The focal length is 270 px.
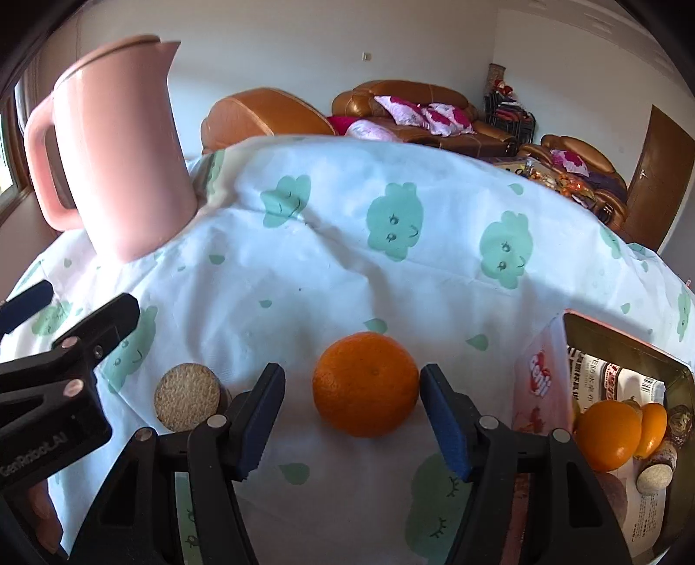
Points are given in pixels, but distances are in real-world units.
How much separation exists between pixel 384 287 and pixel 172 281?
0.157 m

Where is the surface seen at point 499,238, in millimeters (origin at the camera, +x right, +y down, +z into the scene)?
(116, -47, 180)

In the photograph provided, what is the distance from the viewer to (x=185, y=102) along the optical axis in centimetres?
127.3

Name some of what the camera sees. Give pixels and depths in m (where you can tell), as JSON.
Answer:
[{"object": "round brownish fruit", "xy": [188, 397], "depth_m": 0.093}, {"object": "orange", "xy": [366, 383], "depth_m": 0.099}, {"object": "box", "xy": [626, 348]}]

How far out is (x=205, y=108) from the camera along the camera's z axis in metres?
1.418

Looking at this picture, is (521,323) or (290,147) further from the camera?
(290,147)

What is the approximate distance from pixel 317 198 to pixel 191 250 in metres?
0.116

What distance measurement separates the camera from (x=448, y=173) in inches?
7.44

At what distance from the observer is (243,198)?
22.6 centimetres

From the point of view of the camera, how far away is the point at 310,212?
0.700 feet

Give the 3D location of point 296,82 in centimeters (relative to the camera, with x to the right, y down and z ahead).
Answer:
(-45.4, -184.3, 167.7)

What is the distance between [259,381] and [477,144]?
279.9cm

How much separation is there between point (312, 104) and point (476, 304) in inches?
98.76

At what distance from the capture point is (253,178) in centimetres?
22.1

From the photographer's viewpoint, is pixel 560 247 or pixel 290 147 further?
pixel 290 147

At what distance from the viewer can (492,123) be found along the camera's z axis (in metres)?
2.778

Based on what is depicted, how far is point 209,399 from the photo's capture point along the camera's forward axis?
3.72 inches

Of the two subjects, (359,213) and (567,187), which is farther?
(567,187)
